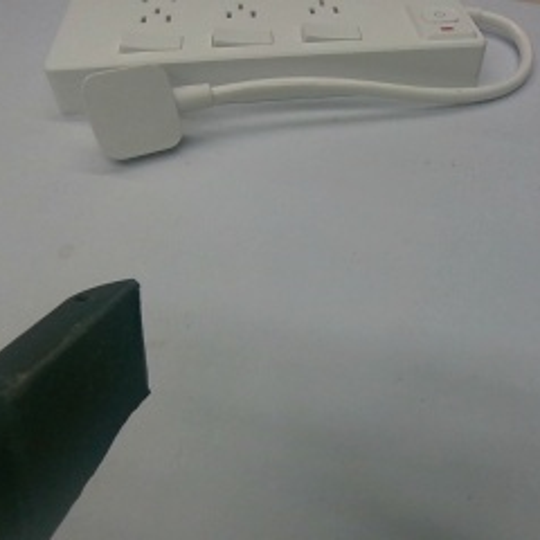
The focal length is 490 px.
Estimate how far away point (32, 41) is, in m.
0.287
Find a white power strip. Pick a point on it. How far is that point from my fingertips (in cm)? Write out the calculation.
Where the fingertips would meet: at (354, 307), depth ≈ 11.2 cm
White power strip: at (309, 57), depth ≈ 23.5 cm
Ahead = object depth - fingertip depth = 23.5 - 11.2 = 12.3 cm
Right of the fingertips ≈ -1.2 cm
Down from the fingertips ≈ -11.1 cm
Straight-line distance = √(ahead² + right² + down²) = √(12.3² + (-1.2)² + (-11.1)²) = 16.6 cm
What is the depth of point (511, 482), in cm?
13.6
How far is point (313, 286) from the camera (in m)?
0.177
